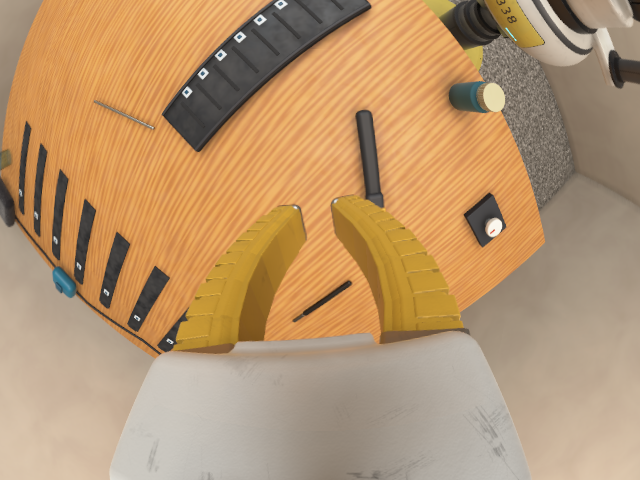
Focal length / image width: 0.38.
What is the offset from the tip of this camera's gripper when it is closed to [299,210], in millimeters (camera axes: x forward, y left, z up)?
(-8, 13, 6)

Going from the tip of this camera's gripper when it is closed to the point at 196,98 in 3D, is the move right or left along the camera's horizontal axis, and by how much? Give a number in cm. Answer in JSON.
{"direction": "left", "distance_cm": 26.3}

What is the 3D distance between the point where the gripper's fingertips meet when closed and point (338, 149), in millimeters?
376

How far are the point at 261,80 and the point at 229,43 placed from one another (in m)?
0.118

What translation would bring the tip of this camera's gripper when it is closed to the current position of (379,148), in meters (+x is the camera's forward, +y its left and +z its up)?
(0.324, -0.130, 0.185)

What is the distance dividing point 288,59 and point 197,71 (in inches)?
7.64

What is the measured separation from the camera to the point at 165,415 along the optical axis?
3.5 centimetres

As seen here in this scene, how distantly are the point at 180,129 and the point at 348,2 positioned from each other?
45.0 cm

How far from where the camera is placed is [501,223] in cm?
51.6

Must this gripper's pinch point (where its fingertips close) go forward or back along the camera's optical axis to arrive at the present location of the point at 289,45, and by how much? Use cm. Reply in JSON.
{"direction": "forward", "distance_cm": 19.9}

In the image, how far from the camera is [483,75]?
35.92 inches

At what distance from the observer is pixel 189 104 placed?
417 mm

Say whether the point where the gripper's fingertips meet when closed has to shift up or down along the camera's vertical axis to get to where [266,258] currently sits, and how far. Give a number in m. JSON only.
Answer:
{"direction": "down", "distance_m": 0.023}

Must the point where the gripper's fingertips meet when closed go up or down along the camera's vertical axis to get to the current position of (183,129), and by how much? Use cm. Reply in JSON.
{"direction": "up", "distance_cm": 23.3}

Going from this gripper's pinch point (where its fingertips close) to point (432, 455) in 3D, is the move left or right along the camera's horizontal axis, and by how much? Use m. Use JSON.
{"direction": "right", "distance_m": 0.019}

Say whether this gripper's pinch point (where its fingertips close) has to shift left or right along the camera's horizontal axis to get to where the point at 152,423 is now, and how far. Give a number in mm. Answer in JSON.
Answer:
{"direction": "left", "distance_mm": 35}

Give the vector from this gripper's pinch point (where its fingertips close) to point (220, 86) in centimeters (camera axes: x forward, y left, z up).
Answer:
(23.6, 20.4, 30.4)

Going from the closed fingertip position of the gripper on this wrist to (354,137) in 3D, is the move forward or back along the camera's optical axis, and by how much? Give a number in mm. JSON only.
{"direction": "forward", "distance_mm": 314}

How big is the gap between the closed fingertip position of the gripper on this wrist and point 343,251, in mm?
462

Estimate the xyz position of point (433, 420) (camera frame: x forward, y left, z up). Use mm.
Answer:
(30, -19, -30)
